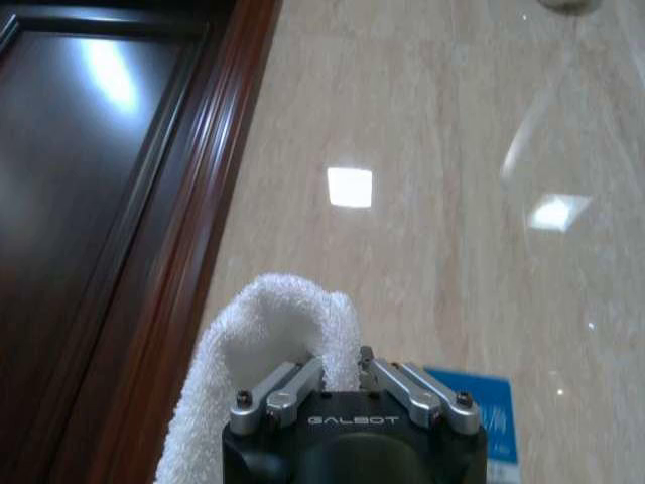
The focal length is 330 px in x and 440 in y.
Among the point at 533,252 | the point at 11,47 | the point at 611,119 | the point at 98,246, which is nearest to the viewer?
the point at 533,252

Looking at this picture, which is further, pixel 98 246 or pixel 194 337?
pixel 98 246

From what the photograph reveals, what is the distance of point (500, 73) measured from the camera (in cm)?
40.5

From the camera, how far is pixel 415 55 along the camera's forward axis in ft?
1.39

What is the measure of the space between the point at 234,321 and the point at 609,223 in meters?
0.37

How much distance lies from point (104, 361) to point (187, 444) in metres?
0.34

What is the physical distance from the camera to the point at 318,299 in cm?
19.0

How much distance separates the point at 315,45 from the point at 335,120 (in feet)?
0.34

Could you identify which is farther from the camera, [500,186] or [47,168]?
[47,168]

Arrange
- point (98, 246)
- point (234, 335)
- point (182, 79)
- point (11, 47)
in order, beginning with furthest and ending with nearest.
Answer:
point (11, 47), point (182, 79), point (98, 246), point (234, 335)

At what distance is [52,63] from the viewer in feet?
2.09

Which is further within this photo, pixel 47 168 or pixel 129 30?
pixel 129 30

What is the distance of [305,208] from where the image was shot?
1.172 feet

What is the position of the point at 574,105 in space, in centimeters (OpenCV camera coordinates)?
(29.3, -12.7, 37.9)

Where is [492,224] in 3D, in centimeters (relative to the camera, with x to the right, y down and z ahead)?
(17.4, -1.9, 33.8)

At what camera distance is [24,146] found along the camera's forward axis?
568 millimetres

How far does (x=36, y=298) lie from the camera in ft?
1.54

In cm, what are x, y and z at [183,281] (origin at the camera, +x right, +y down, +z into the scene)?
(-14.3, 2.5, 32.4)

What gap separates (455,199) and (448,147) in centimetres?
5.1

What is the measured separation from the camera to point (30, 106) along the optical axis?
60.2cm

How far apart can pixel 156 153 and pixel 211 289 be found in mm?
297

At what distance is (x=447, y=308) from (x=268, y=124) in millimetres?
259

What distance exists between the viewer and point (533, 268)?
12.53 inches
